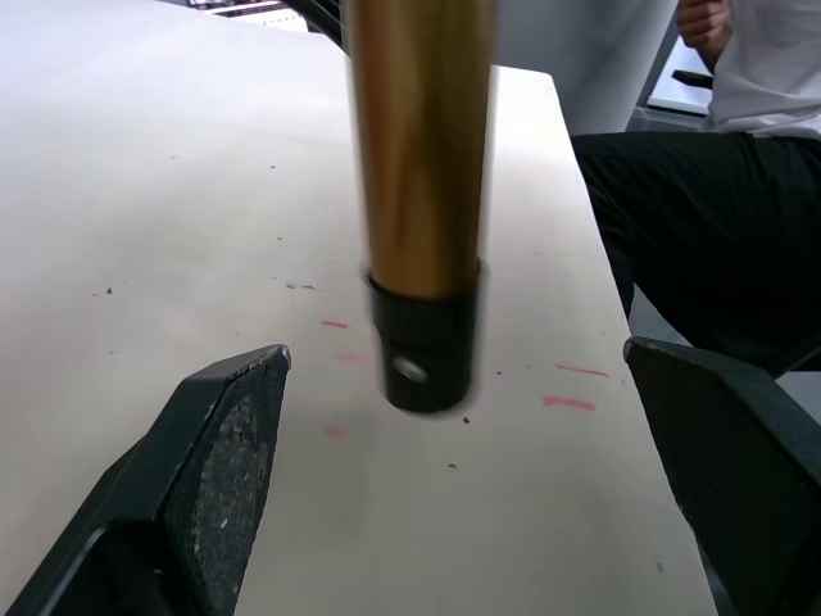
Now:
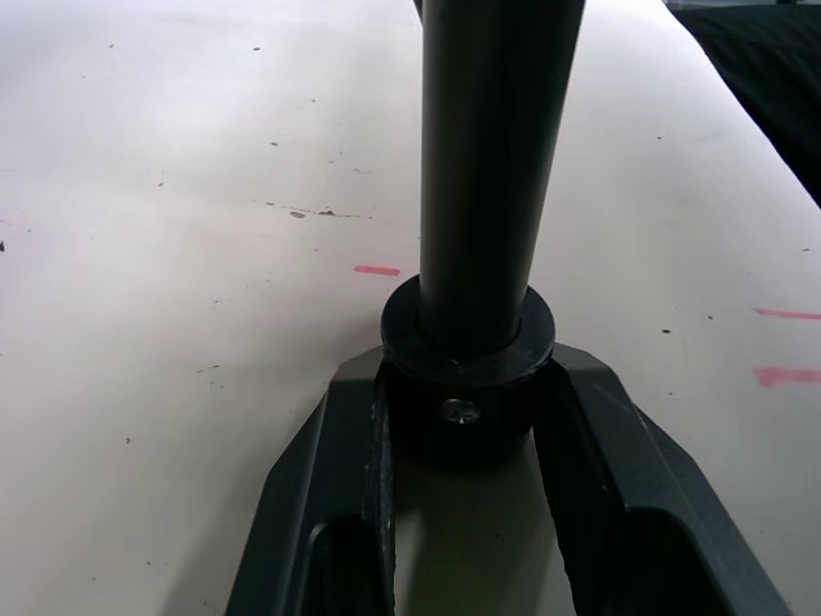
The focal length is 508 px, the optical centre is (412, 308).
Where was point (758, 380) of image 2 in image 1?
[543, 403]
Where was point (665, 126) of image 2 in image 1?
[542, 245]
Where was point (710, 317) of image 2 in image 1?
[528, 367]
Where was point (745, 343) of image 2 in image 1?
[544, 382]
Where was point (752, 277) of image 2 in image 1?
[563, 346]
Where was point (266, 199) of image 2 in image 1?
[270, 274]
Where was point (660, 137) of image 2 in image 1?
[535, 253]
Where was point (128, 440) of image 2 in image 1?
hidden
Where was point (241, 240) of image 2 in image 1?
[253, 299]
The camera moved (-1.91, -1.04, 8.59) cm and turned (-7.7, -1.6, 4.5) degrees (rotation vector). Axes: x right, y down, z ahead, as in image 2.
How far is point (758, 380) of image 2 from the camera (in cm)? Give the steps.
Match in image 1: (543, 403)
Lens distortion: small
With the camera's turn undone = (543, 403) rotated by (7.7, 1.6, -4.5) degrees = (561, 323)
Shift in x = 561 − 758 = -197 px
Pixels from centre = 561 − 412 = 149 px
Depth = (focal length × move right − pixels from centre × move ahead) / shift = (508 × (-1.91) − 149 × 8.59) / (-197) = (-970.28 − 1279.91) / (-197) = -2250.19 / (-197) = 11.4 cm
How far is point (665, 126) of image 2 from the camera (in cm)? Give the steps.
Match in image 1: (542, 245)
Lens distortion: small
With the camera's turn undone = (542, 245) rotated by (7.7, 1.6, -4.5) degrees = (553, 162)
Shift in x = 553 − 665 = -112 px
Pixels from centre = 553 − 412 = 141 px
Depth = (focal length × move right − pixels from centre × move ahead) / shift = (508 × (-1.91) − 141 × 8.59) / (-112) = (-970.28 − 1211.19) / (-112) = -2181.47 / (-112) = 19.5 cm
